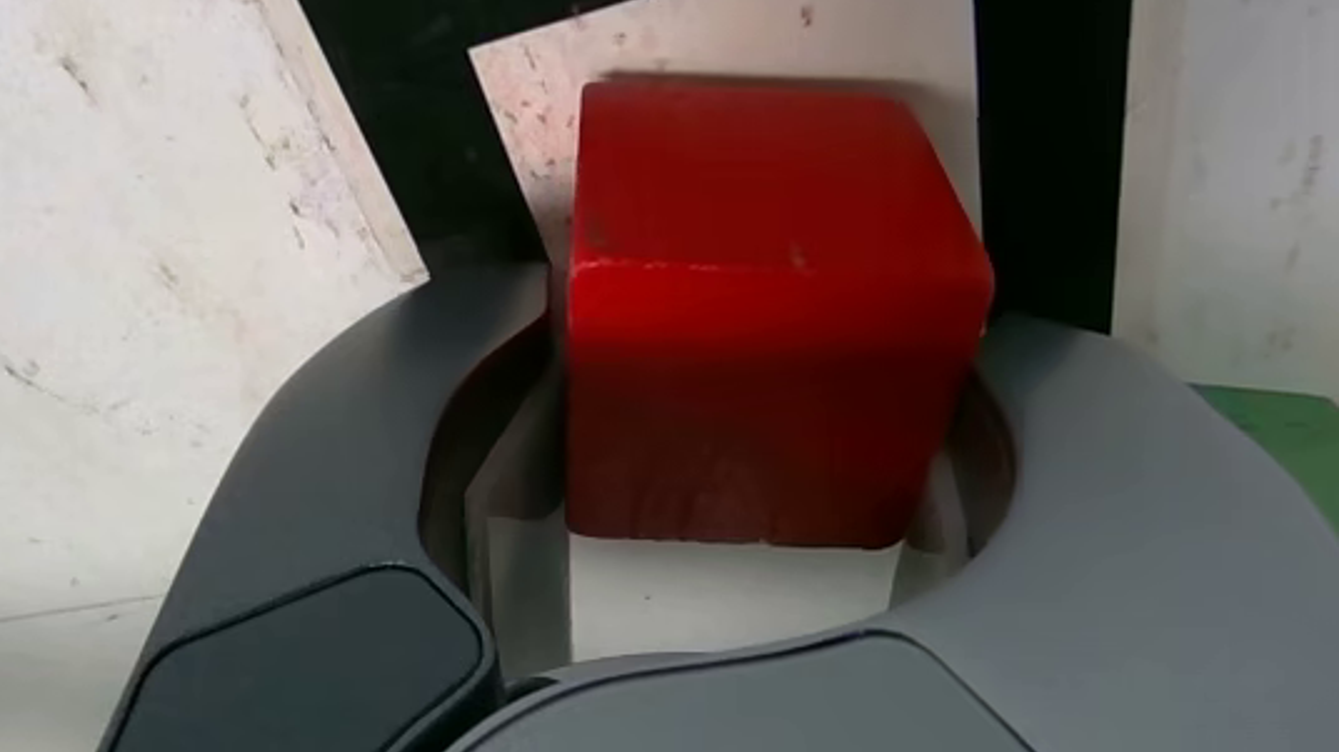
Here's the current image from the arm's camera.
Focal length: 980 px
open gripper how much for the matte red cube at pixel (780, 283)? No need to be exact. Say it as you would aloud.
Four centimetres.
